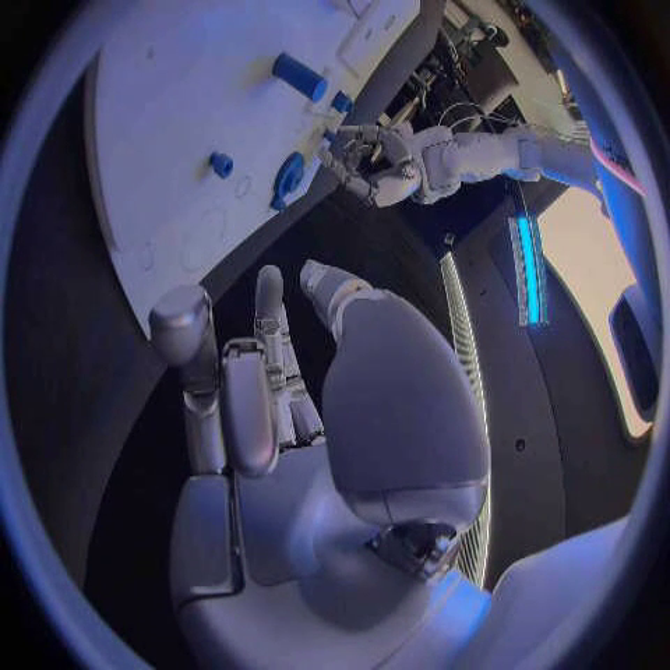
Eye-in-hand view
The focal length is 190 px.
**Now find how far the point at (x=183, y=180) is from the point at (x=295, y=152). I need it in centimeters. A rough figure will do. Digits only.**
19

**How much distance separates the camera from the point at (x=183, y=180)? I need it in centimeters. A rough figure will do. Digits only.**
9

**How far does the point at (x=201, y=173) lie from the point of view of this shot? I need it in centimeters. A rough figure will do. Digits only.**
10

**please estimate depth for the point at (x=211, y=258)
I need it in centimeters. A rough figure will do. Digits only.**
19

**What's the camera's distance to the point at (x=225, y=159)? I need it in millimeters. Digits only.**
96

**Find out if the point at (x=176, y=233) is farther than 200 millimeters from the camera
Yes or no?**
No.

